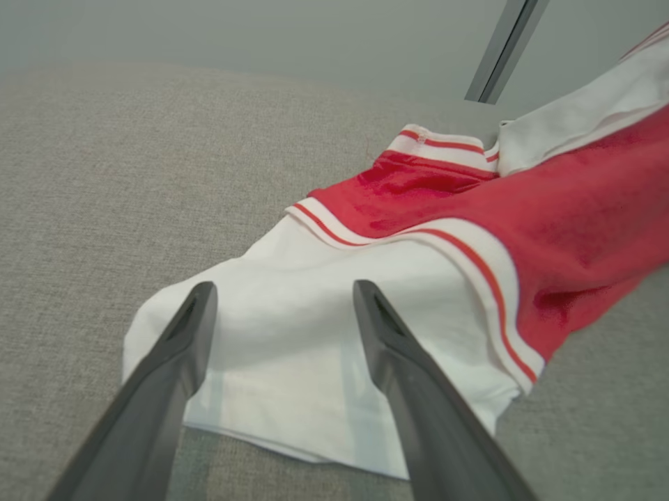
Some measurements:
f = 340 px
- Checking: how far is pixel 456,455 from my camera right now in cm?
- 5.8 cm.
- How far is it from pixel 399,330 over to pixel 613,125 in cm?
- 18.1 cm.
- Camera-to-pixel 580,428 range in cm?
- 13.3 cm.
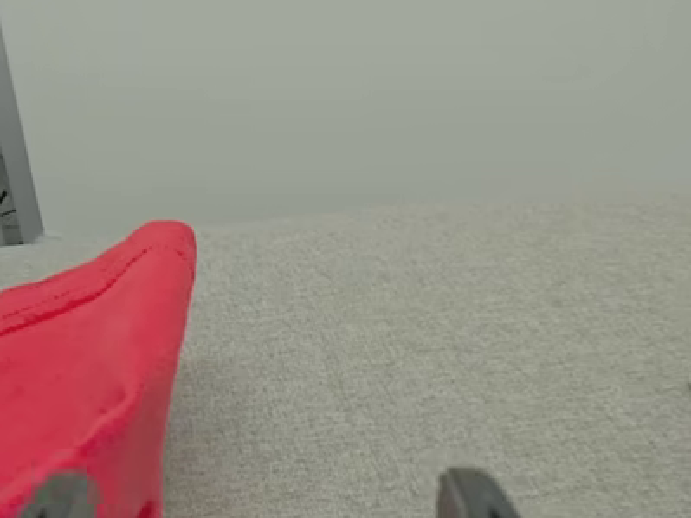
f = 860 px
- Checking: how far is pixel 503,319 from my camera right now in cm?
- 31.1 cm.
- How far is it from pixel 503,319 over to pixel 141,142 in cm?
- 42.1 cm.
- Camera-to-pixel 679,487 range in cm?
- 23.1 cm.
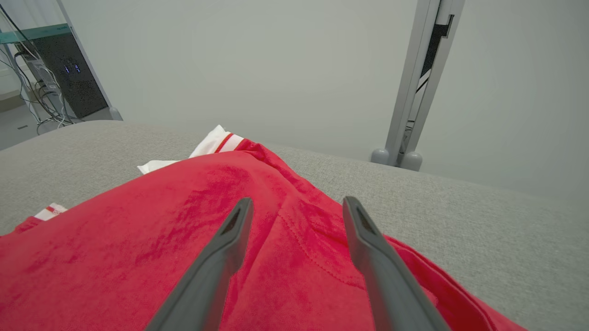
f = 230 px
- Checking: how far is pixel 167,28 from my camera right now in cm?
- 55.1 cm.
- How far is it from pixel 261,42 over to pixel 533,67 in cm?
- 50.0 cm.
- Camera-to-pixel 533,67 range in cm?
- 34.8 cm.
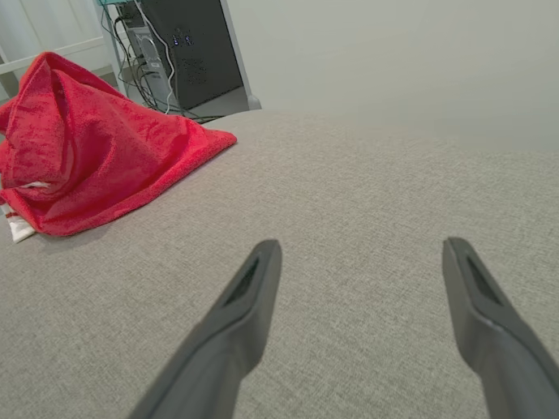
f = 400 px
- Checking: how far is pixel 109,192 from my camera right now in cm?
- 35.8 cm.
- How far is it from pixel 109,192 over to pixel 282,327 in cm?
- 21.6 cm.
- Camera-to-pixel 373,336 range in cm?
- 18.9 cm.
